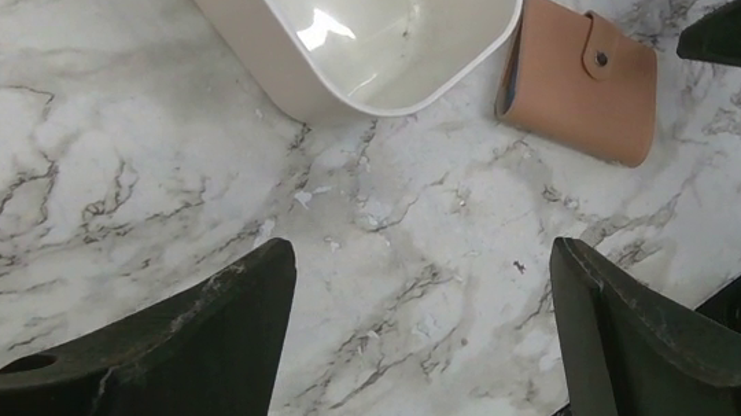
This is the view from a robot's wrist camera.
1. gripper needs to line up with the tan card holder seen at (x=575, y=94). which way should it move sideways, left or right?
Right.
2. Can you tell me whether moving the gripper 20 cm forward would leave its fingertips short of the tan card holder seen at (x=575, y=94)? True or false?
False.
